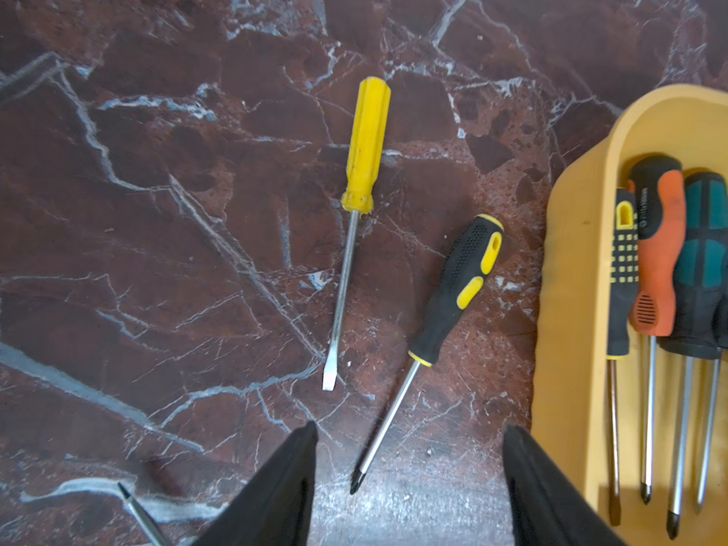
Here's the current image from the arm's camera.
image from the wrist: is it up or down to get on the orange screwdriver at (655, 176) up
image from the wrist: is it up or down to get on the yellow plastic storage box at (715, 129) up
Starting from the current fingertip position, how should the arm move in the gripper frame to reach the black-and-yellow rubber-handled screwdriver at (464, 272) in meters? right by 0.030 meters / up by 0.009 meters / forward by 0.085 meters
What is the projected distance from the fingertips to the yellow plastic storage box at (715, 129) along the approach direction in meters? 0.121 meters
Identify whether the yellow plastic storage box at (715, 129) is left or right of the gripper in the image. right
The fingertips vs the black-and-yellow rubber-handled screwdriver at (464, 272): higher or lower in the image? lower
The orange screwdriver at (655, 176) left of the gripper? no
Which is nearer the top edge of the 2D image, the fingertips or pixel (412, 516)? the fingertips
